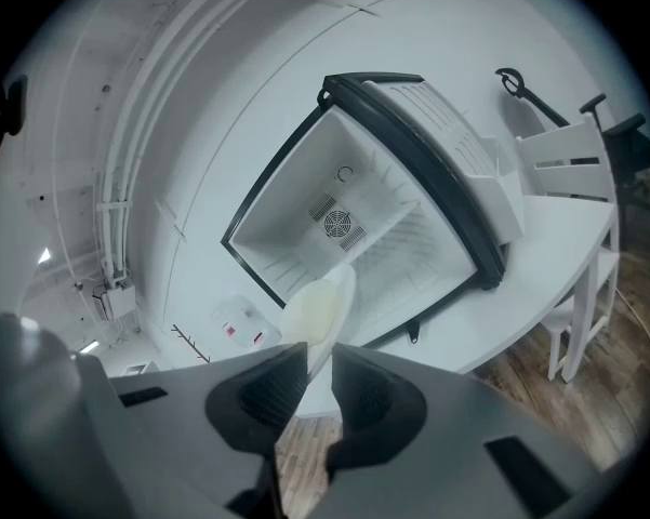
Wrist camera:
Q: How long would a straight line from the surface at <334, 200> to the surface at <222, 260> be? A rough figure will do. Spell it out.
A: one hundred seventeen centimetres
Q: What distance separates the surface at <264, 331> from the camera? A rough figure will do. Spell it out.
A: one hundred twenty-eight centimetres
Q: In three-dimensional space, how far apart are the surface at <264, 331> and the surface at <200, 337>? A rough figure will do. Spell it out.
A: one hundred twenty-nine centimetres
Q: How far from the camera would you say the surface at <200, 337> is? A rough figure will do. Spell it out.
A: one hundred seventy-two centimetres
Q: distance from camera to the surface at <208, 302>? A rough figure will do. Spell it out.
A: one hundred forty-four centimetres
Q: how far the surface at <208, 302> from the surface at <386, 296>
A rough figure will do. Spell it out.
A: one hundred seventy-three centimetres
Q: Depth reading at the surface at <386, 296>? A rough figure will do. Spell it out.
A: forty-four centimetres
